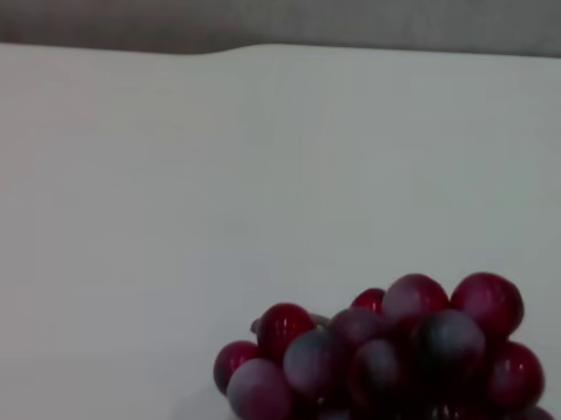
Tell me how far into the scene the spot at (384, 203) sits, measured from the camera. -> roughly 32.8 centimetres
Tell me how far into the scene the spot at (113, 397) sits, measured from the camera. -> roughly 24.0 centimetres
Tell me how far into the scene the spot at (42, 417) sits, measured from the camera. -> roughly 23.3 centimetres
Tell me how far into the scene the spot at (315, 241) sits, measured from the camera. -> roughly 30.6 centimetres
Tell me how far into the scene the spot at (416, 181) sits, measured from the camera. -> roughly 34.2 centimetres
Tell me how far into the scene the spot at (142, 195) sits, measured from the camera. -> roughly 32.9 centimetres
